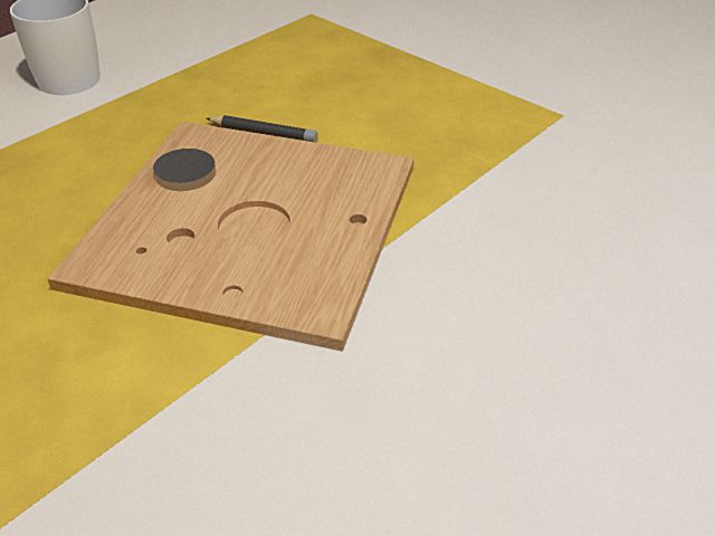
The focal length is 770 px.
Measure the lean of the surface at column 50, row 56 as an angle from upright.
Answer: 3 deg
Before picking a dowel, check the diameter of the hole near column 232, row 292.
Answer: 1.3 cm
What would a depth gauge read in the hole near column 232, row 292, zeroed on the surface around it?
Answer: 0.3 cm
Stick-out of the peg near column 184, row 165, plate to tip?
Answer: 0.8 cm
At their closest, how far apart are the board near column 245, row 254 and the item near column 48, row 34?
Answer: 12.1 cm
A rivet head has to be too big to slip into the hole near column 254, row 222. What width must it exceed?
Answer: 5.2 cm
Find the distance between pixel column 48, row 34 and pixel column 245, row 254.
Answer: 30.2 cm
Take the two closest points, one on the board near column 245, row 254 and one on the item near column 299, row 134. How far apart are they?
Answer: 0.9 cm
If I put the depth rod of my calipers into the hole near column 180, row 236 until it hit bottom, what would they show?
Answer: 0.7 cm
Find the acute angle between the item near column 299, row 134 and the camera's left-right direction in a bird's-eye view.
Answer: 17 deg
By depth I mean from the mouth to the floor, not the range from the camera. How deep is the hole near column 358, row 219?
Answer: 0.8 cm
